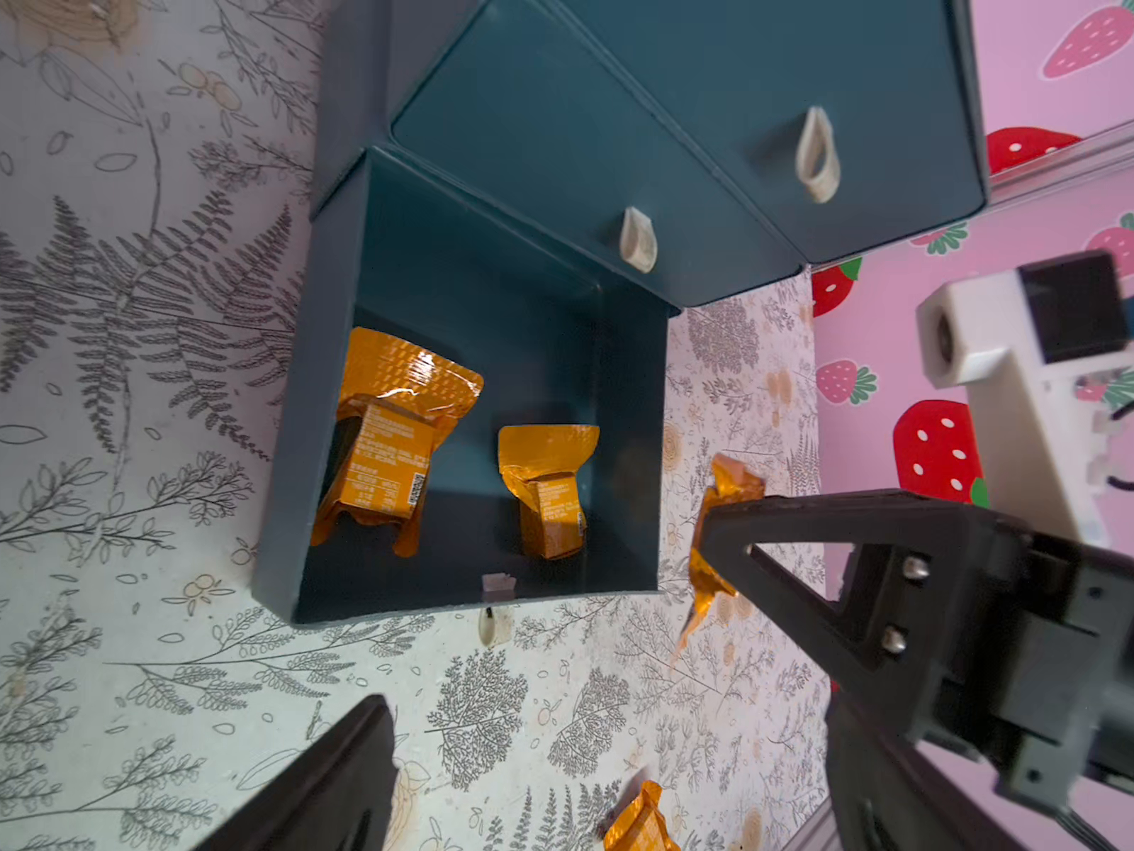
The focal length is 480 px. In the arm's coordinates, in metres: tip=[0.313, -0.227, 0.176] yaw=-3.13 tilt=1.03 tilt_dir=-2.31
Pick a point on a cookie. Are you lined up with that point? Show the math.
Cookie: at (390, 442)
Spot straight below the gripper: (328, 628)
Offset right in the image ≈ 0.007 m
Offset up in the image ≈ 0.071 m
Image right, in the arm's axes = (cos(yaw), sin(yaw)) = (cos(-3.13), sin(-3.13)) = (-1.000, -0.012)
Image up, in the arm's axes = (-sin(yaw), cos(yaw)) = (0.012, -1.000)
Move = offset right × image right + offset up × image up = 0.007 × (-1.000, -0.012) + 0.071 × (0.012, -1.000) = (-0.006, -0.071) m
New position = tip + move = (0.313, -0.227) + (-0.006, -0.071) = (0.307, -0.298) m
Distance to move = √((-0.006)² + (-0.071)²) = 0.071 m
Lined up (within 0.02 m)? 0.071 ≥ 0.02, so no
